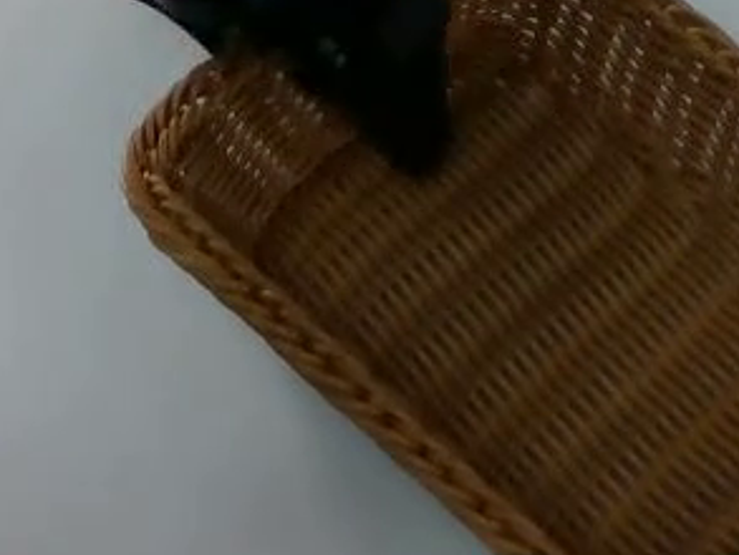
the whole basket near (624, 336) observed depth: 523 mm.
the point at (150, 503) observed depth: 508 mm.
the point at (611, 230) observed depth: 546 mm.
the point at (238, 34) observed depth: 503 mm.
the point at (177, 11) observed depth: 485 mm.
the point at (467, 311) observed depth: 529 mm.
